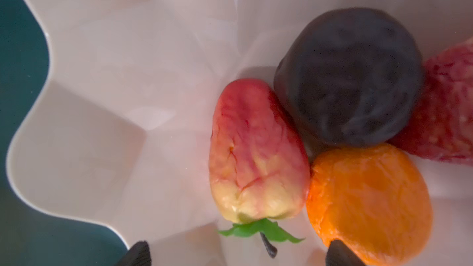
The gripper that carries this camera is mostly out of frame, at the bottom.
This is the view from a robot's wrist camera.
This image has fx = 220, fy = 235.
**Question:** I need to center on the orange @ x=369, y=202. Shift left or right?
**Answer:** right

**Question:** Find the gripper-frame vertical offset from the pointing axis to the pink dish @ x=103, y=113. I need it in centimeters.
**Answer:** 4.6 centimeters up

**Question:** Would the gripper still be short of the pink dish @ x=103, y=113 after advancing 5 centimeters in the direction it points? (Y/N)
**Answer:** N

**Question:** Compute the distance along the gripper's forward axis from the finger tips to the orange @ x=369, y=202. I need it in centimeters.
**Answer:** about 1.6 centimeters

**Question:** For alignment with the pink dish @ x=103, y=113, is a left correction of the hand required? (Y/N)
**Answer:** Y

